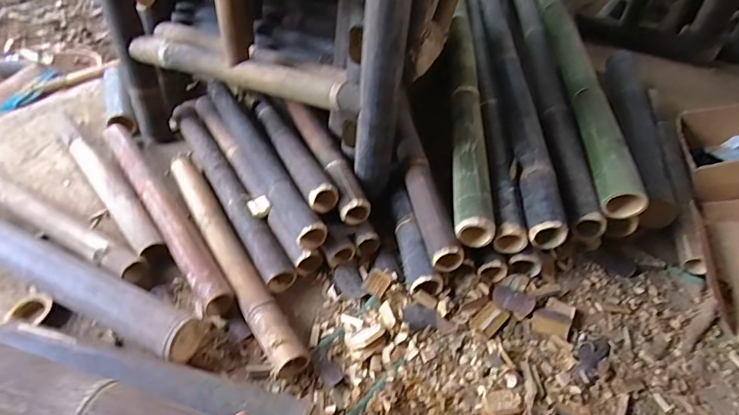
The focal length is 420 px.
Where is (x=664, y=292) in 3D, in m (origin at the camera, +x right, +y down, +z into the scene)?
(0.554, 0.159, 0.786)

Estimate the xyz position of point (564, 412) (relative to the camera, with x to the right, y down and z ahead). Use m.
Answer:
(0.291, 0.307, 0.626)

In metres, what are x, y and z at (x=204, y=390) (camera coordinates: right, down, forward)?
(-0.228, 0.252, 0.577)

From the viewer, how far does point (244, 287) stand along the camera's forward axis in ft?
2.412

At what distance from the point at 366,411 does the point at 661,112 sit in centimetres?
110.5

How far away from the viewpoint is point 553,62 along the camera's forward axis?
1.157m

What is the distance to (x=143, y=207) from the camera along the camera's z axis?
87.7 centimetres

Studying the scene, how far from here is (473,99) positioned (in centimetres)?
100.6

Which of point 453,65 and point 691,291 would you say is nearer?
point 691,291

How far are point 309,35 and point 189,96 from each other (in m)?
0.473

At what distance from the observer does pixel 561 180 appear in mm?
844

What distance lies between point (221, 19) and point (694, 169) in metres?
1.025

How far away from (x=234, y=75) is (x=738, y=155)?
1.113 meters

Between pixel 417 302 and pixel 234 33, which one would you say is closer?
pixel 417 302

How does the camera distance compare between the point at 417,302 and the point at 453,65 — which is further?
the point at 453,65

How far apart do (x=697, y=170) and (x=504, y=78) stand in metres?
0.481

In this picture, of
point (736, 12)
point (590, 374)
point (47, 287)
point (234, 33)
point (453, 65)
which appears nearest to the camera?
point (590, 374)

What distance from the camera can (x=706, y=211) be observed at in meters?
0.876

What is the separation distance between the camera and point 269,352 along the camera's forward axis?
2.168 feet

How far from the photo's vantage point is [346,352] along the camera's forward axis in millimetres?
697

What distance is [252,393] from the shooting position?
57.9 centimetres

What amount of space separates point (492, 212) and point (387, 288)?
0.770 feet

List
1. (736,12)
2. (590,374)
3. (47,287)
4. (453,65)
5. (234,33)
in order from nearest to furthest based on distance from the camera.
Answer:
(590,374), (47,287), (234,33), (453,65), (736,12)
